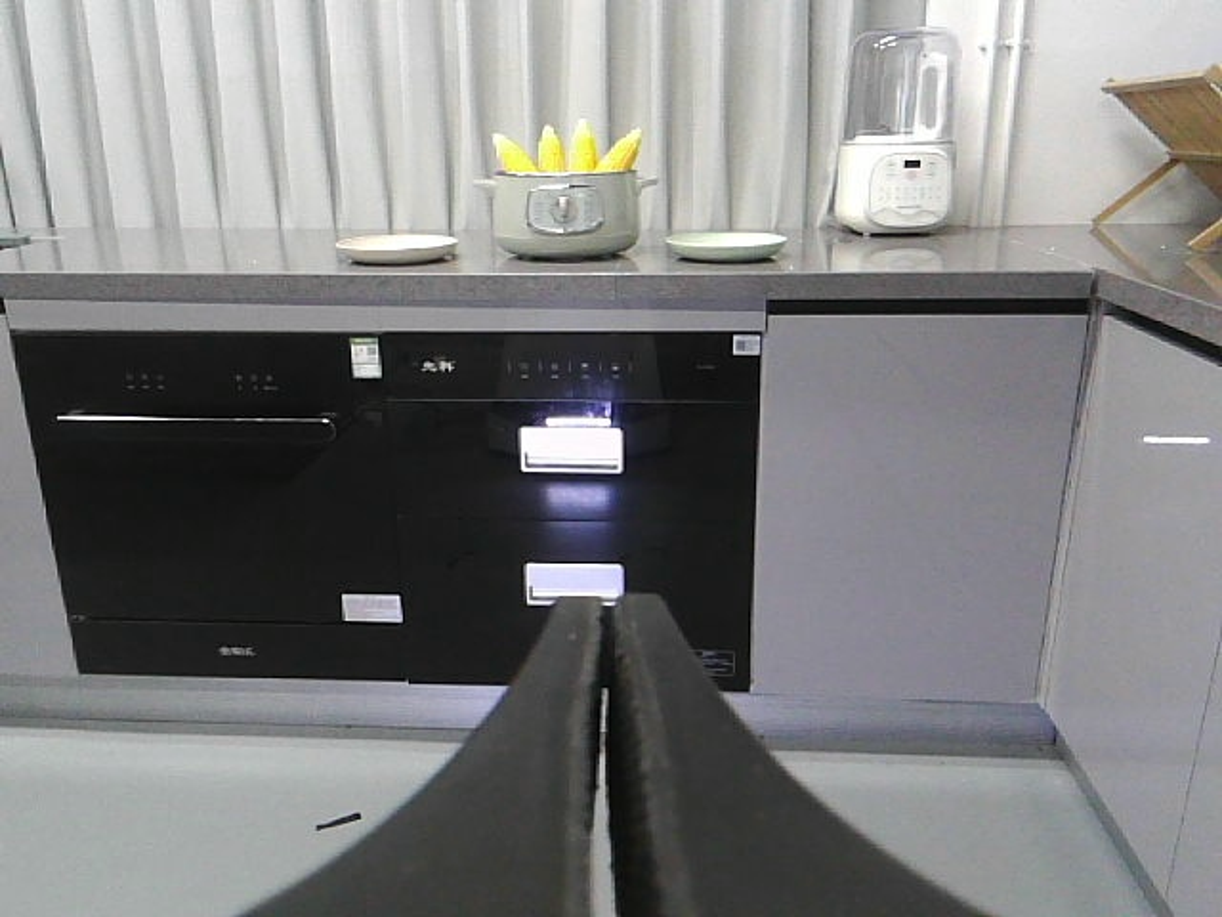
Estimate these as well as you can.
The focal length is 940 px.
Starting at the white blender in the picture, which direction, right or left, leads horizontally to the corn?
left
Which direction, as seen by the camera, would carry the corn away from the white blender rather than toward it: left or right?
left
